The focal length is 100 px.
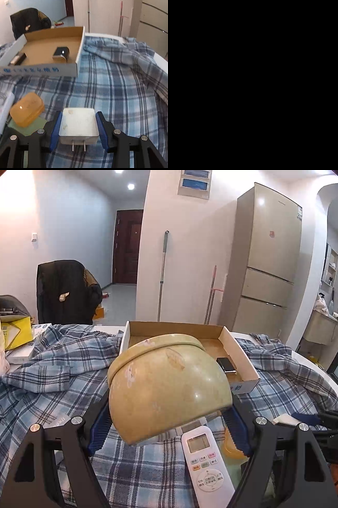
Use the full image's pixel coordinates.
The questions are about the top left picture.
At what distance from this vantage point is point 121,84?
0.18 meters

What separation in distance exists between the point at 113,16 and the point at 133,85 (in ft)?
4.83

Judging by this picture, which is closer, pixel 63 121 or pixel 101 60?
pixel 63 121

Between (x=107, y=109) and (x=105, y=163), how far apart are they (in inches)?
3.41

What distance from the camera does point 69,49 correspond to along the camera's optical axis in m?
0.25

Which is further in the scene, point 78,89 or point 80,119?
point 78,89

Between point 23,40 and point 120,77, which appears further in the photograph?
point 23,40

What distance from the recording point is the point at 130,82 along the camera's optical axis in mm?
184

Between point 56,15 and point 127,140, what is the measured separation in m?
3.81

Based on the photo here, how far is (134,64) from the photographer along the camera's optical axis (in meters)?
0.19

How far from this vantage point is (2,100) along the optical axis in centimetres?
14.7

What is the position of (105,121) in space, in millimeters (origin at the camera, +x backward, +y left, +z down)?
(-93, -23, 40)

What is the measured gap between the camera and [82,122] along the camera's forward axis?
10.4 cm

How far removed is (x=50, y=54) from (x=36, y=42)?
0.12 meters

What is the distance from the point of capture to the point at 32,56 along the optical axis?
245 millimetres

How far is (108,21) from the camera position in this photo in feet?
4.04

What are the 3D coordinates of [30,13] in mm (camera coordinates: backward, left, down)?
(-926, 737, -1041)
